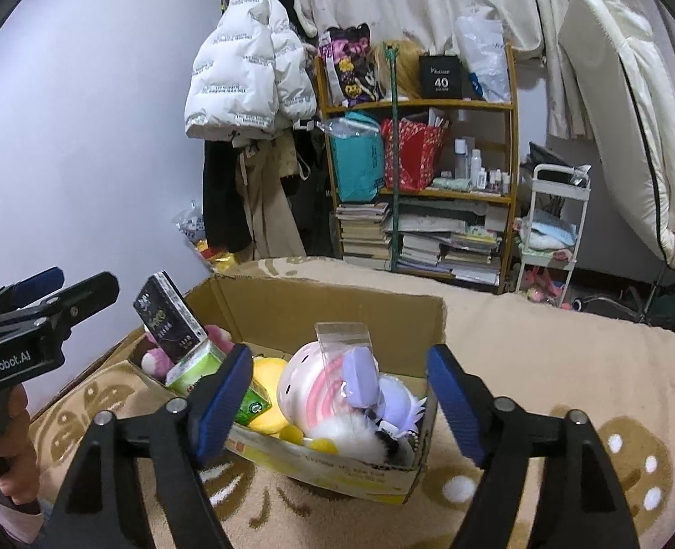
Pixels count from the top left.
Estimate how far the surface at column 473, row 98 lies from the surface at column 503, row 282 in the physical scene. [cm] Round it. Approximately 69 centimetres.
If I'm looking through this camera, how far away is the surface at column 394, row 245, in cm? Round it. I'd say 100 centimetres.
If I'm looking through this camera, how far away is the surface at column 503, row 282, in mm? 943 millimetres or so.
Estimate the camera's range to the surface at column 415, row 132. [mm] Its depth is about 831 millimetres.
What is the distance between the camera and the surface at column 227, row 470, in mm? About 207 millimetres from the camera.
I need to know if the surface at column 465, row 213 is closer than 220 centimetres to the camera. Yes.
